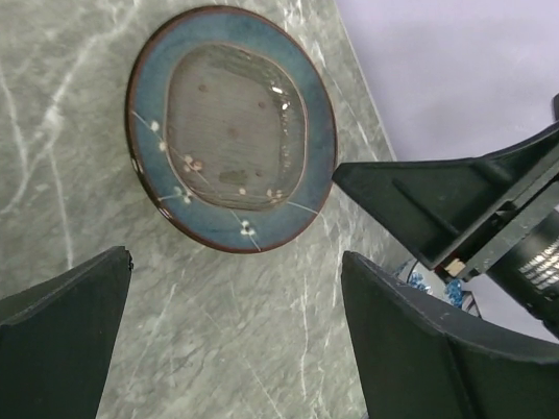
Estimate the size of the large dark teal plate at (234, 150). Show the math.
Actual size ≈ 21.3 cm
Opposite edges: (174, 17), (286, 241)
Apparent size = √((286 - 174)² + (241 - 17)²) = 250 px
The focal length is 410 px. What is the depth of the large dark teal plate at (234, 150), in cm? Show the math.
Distance = focal length · actual size / apparent size = 410 · 21.3 / 250 = 34.9 cm
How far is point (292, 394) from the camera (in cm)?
42.6
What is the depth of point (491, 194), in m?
0.218
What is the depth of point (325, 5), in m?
0.494
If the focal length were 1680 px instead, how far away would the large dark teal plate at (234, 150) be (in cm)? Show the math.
Distance = focal length · actual size / apparent size = 1680 · 21.3 / 250 = 143.1 cm
